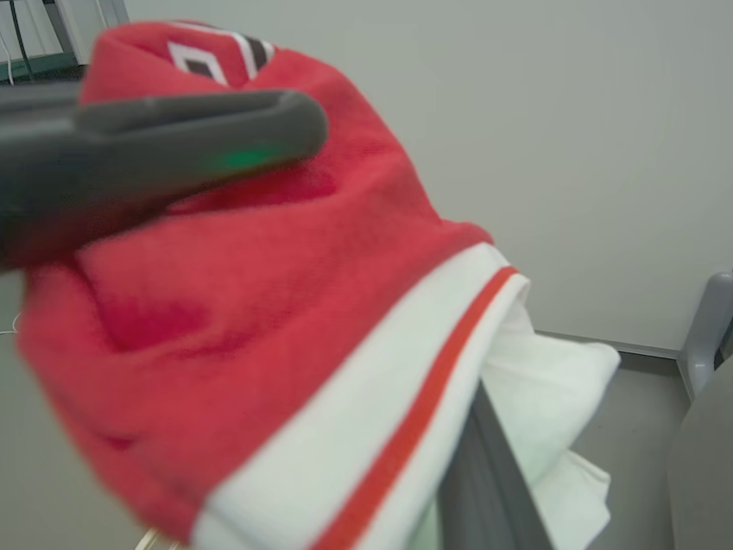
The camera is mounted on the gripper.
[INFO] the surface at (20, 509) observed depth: 26 inches
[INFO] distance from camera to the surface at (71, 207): 2 inches
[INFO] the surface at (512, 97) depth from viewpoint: 22 inches
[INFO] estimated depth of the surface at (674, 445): 18 inches
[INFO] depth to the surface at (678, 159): 20 inches
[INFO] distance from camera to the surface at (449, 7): 21 inches
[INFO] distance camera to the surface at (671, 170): 21 inches
